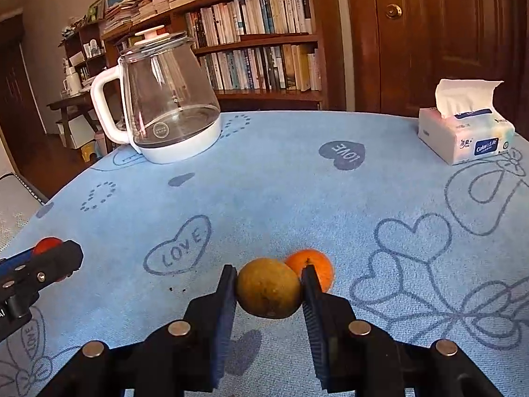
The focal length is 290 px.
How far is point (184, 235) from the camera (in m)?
0.284
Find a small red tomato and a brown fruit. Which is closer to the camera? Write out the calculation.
Small red tomato: pixel (44, 245), depth ≈ 14.5 cm
Brown fruit: pixel (268, 289), depth ≈ 10.9 cm
Compare the depths: 10.9 < 14.5
Closer to the camera: brown fruit
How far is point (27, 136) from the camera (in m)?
3.612
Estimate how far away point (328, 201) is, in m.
0.294
